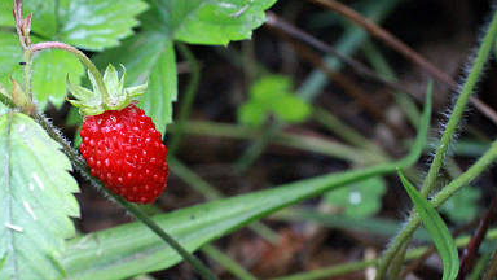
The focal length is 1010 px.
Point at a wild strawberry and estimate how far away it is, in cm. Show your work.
Pixel: (121, 139)
Edges: (91, 73), (149, 202)
Size in pixels = sqrt((149 - 91)^2 + (202 - 73)^2) = 141 px
Actual size ≈ 2.0 cm
Depth = focal length * actual size / size in pixels = 1010 * 2.0 / 141 = 14.3 cm
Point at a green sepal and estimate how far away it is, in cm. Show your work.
Pixel: (105, 93)
Edges: (69, 100), (146, 86)
Size in pixels = sqrt((146 - 69)^2 + (100 - 86)^2) = 78 px
Actual size ≈ 1.1 cm
Depth = focal length * actual size / size in pixels = 1010 * 1.1 / 78 = 14.2 cm
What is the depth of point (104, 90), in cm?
14.1
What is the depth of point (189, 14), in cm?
18.0
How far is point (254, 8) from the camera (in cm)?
16.6
